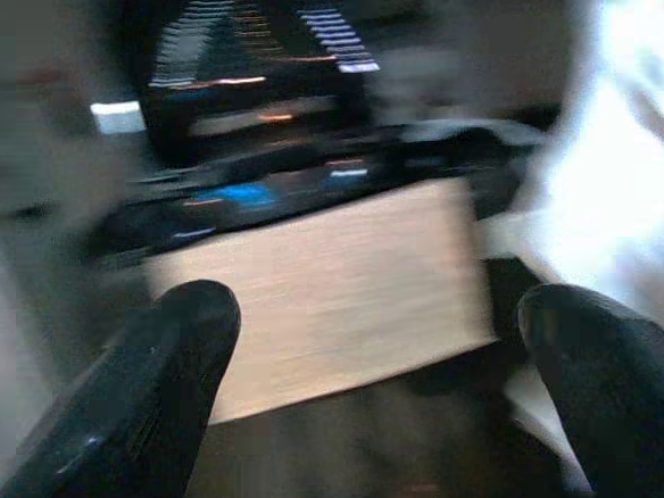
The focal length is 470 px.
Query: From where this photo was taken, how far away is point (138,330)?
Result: About 7.6 centimeters.
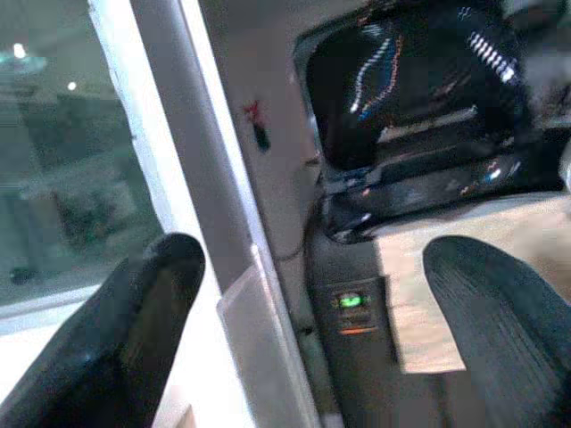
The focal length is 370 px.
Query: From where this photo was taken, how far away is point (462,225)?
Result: About 41.4 centimeters.
